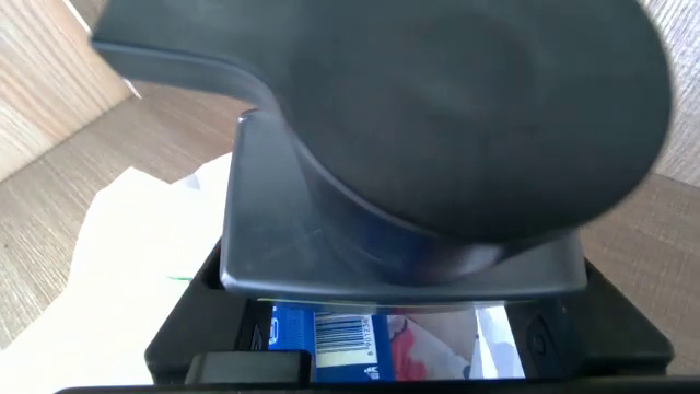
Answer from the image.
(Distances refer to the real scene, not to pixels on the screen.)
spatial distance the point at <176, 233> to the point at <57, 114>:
10.2 inches
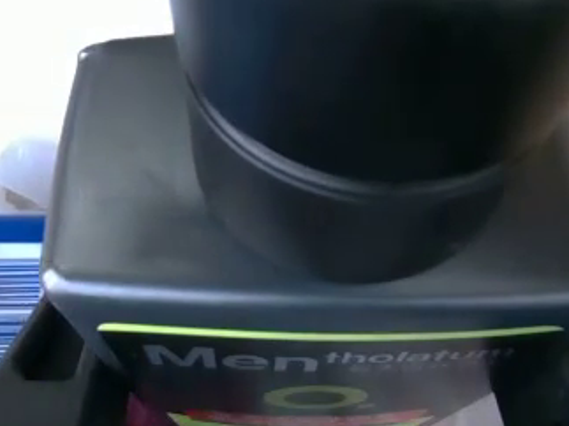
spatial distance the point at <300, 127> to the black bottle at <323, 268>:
0.8 inches
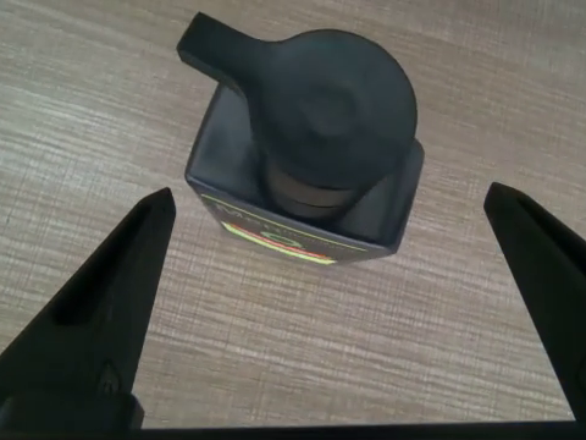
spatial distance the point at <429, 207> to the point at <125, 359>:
7.2 inches
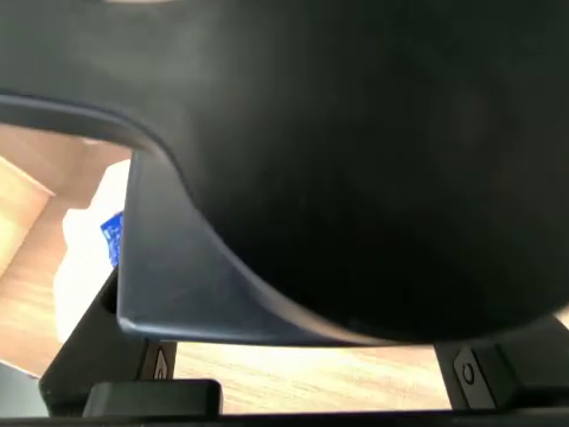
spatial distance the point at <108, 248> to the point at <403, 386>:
18.0 inches
